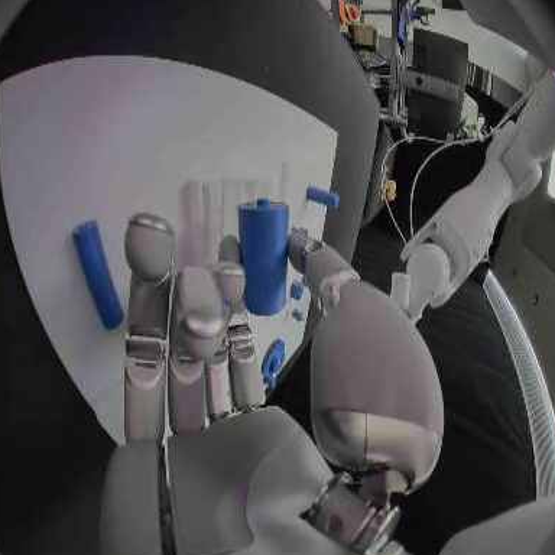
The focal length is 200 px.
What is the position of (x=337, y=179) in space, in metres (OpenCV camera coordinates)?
(0.120, -0.156, 0.361)

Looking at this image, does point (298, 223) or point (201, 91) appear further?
point (298, 223)

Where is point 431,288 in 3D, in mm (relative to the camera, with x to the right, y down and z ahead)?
(258, 9, 268)

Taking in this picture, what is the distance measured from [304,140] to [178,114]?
0.165 metres

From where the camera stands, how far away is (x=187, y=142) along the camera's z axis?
112mm

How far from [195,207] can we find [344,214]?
16.43 inches

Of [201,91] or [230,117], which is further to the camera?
[230,117]

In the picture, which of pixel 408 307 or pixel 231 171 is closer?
pixel 231 171

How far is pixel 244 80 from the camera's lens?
0.132m

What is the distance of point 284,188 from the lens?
0.704 ft

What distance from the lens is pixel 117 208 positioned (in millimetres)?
88

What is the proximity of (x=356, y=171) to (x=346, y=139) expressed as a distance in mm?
132

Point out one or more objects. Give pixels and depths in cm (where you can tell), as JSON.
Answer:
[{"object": "blue peg", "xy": [97, 272], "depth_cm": 7.3}, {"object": "upright blue cylinder", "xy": [263, 253]}]

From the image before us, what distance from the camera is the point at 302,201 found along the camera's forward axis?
0.257m

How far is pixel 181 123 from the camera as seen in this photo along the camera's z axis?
0.342 feet

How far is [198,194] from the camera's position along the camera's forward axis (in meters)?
0.133

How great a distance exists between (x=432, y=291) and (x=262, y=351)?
11.69 inches

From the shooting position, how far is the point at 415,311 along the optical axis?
28.8cm
